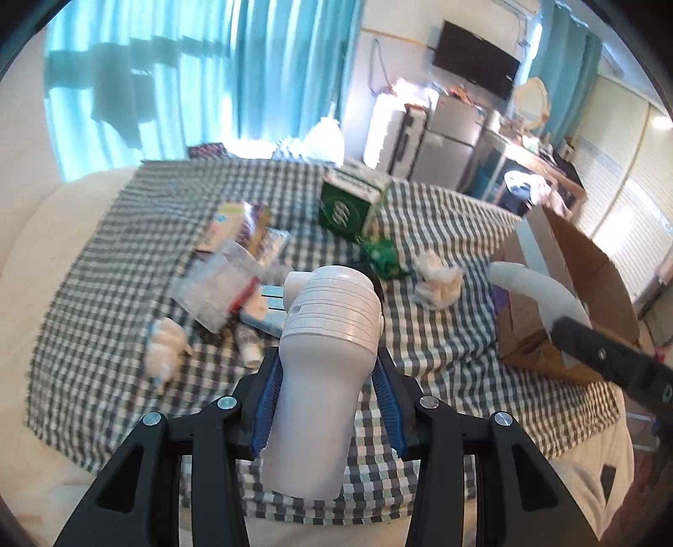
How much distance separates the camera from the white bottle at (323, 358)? Close to 9.1 centimeters.
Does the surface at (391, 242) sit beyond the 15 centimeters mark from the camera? yep
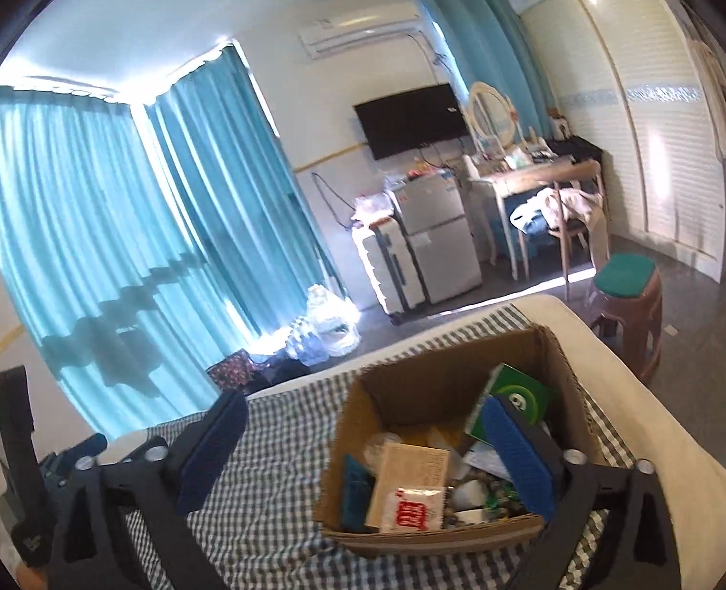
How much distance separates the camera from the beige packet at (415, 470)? Close to 27.8 centimeters.
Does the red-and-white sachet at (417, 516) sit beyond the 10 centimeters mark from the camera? yep
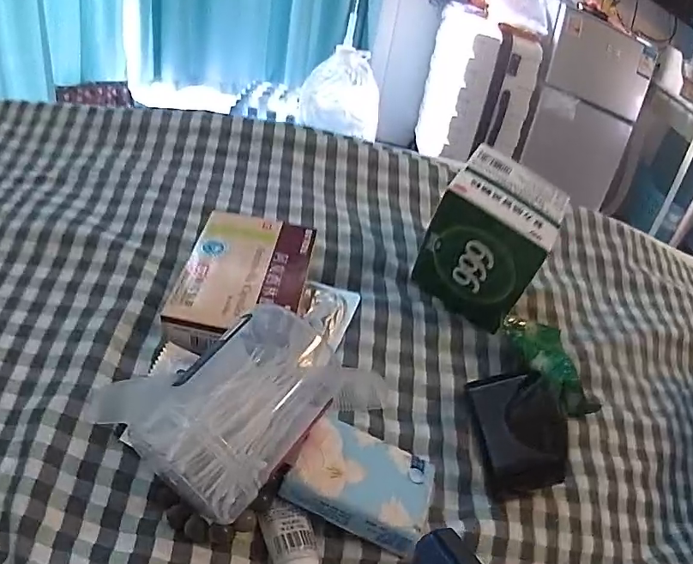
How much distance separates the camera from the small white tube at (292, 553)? Close to 21.8 centimeters.
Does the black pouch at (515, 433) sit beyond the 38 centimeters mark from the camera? nope
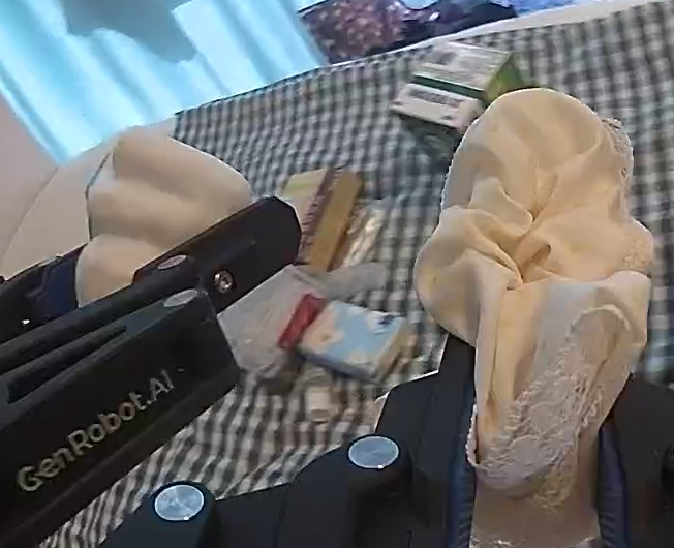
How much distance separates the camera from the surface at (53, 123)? Close to 115.7 centimeters.
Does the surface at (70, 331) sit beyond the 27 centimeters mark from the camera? nope
